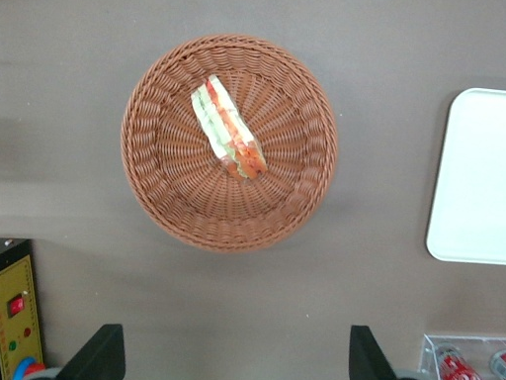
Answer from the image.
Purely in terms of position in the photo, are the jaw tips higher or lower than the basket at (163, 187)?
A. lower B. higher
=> A. lower
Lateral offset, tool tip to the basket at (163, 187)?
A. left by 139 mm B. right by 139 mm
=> A. left by 139 mm
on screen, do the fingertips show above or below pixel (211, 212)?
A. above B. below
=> B. below
